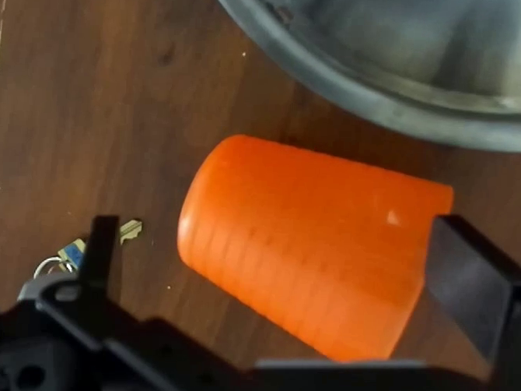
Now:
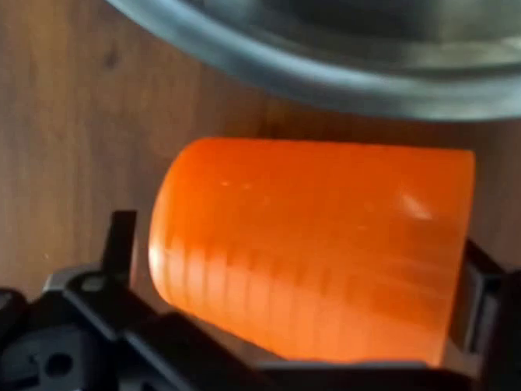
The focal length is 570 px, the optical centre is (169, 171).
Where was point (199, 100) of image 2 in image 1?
[234, 105]
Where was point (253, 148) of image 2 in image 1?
[278, 149]
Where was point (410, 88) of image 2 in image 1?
[422, 117]
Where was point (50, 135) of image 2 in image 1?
[98, 110]
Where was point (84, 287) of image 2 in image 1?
on the gripper
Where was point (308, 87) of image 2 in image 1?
[351, 101]
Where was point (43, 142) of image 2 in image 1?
[90, 114]
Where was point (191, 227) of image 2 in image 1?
[220, 200]
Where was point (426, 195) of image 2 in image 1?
[410, 206]
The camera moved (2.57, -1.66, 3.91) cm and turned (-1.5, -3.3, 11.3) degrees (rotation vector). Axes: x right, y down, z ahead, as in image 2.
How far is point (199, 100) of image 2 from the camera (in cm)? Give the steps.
Same point in image 1: (234, 105)
Lens distortion: small
Corrected for the turn = (234, 105) rotated by (1.5, 3.3, -11.3) degrees = (252, 75)
Shift in x = 252 - 199 = 53 px
Pixels from centre = 252 - 169 = 83 px
Depth = (focal length * move right - pixels from centre * move ahead) / shift = (570 * 2.57 - 83 * 3.91) / 53 = (1464.9 - 324.53) / 53 = 1140.37 / 53 = 21.5 cm
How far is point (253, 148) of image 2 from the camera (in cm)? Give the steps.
Same point in image 1: (278, 149)
Lens distortion: small
Corrected for the turn = (278, 149) rotated by (1.5, 3.3, -11.3) degrees = (304, 109)
Shift in x = 304 - 253 = 51 px
Pixels from centre = 304 - 169 = 135 px
Depth = (focal length * move right - pixels from centre * move ahead) / shift = (570 * 2.57 - 135 * 3.91) / 51 = (1464.9 - 527.85) / 51 = 937.05 / 51 = 18.4 cm
